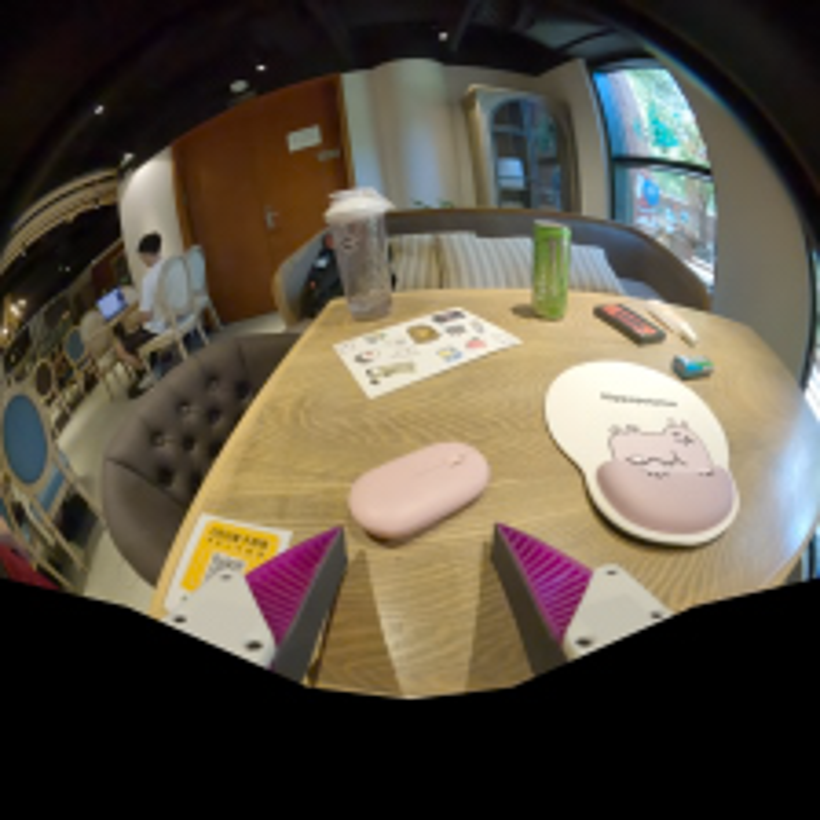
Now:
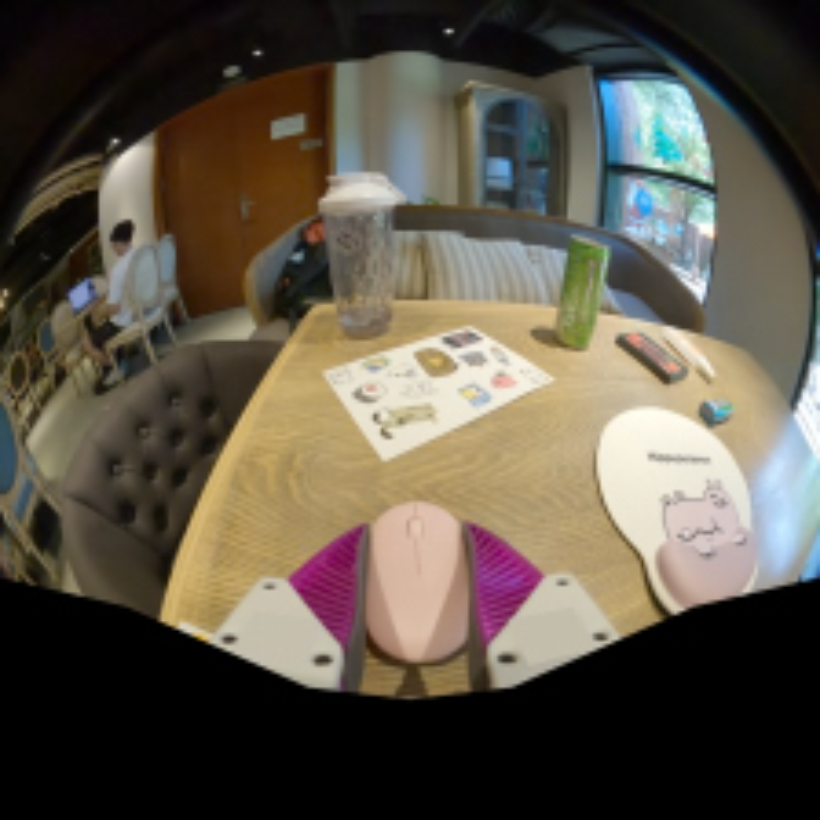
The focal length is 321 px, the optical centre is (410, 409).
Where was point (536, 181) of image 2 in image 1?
[550, 179]
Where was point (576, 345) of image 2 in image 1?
[551, 316]
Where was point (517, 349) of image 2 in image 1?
[495, 322]
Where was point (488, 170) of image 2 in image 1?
[500, 170]
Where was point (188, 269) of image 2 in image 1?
[217, 278]
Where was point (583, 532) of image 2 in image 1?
[524, 447]
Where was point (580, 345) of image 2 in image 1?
[554, 316]
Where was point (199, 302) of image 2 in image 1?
[231, 309]
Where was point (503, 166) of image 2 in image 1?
[514, 166]
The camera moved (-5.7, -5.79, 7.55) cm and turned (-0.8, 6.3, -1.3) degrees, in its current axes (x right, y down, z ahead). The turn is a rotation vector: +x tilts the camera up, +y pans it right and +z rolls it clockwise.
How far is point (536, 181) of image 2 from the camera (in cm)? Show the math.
Same point in image 1: (550, 179)
Lens distortion: too large to triangulate
Depth by eye ≈ 210.6 cm
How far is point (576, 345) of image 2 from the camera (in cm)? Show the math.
Same point in image 1: (551, 316)
Lens distortion: too large to triangulate
Depth by eye ≈ 38.7 cm
